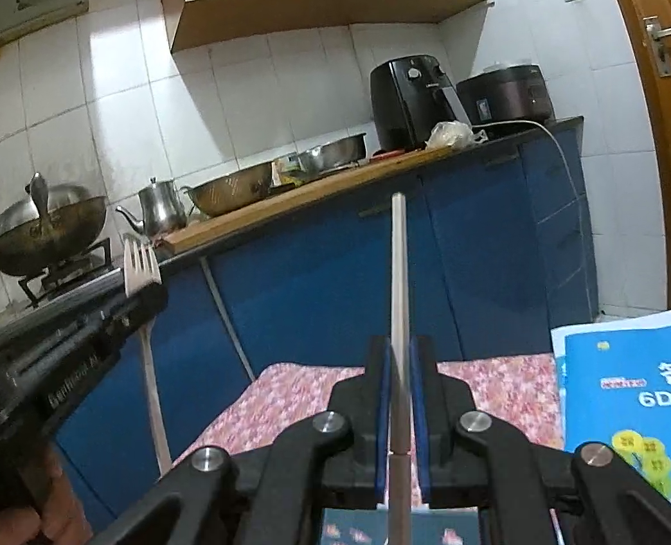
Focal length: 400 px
What's the distance between the spot at pixel column 349, row 157 and the spot at pixel column 98, row 182?
(1) 1509 millimeters (2) 695 millimeters
Answer:
(2) 695 millimeters
What's the distance between the spot at pixel column 382, row 133 and the spot at pixel column 590, row 432?
(1) 1046 millimeters (2) 682 millimeters
Answer:
(1) 1046 millimeters
What's the distance between the spot at pixel column 107, row 140 and the spot at pixel column 616, row 245?
(1) 2673 millimeters (2) 1665 millimeters
Answer:
(2) 1665 millimeters
camera to the spot at pixel column 107, row 140 distance pls
(1) 1860 millimeters (2) 906 millimeters
Answer:
(2) 906 millimeters
For this photo, is the spot at pixel column 590, row 432 or the spot at pixel column 98, row 182 closer to the camera?
(1) the spot at pixel column 590, row 432 (2) the spot at pixel column 98, row 182
Answer:
(1) the spot at pixel column 590, row 432
Which one's further back, the spot at pixel column 211, row 392 or the spot at pixel column 349, row 157?
(1) the spot at pixel column 211, row 392 (2) the spot at pixel column 349, row 157
Answer:
(2) the spot at pixel column 349, row 157
Is the spot at pixel column 382, row 133 nearer than 500 millimeters to the camera or not?
(1) No (2) Yes
Answer:
(1) No
